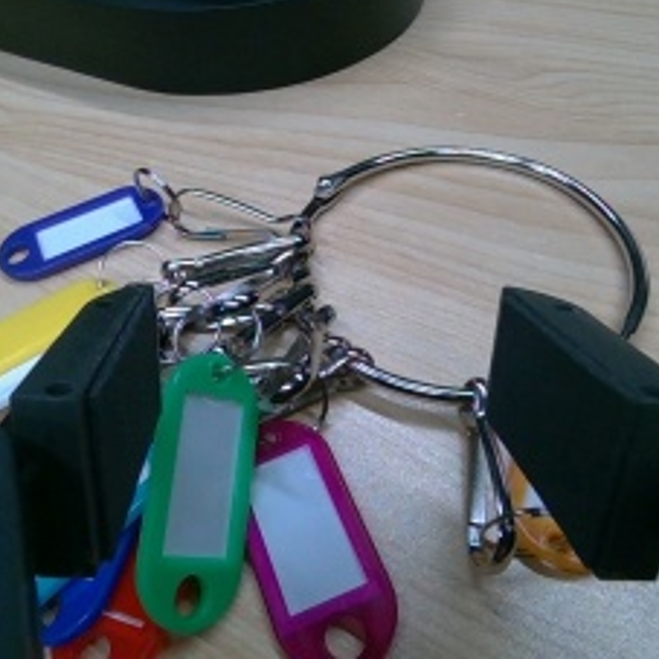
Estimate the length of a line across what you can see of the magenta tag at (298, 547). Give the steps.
Physical size ≈ 2.1 cm
Edges: (254, 563), (361, 526)
Apparent size = √((361 − 254)² + (563 − 526)²) = 113 px
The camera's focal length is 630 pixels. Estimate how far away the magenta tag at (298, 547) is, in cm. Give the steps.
Distance from the camera = focal length × physical size / apparent size = 630 × 2.1 / 113 = 11.7 cm
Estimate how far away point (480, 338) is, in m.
0.145
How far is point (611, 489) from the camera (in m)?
0.070
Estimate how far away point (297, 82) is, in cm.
21.7
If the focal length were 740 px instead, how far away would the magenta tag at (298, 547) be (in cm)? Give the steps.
Distance from the camera = focal length × physical size / apparent size = 740 × 2.1 / 113 = 13.8 cm
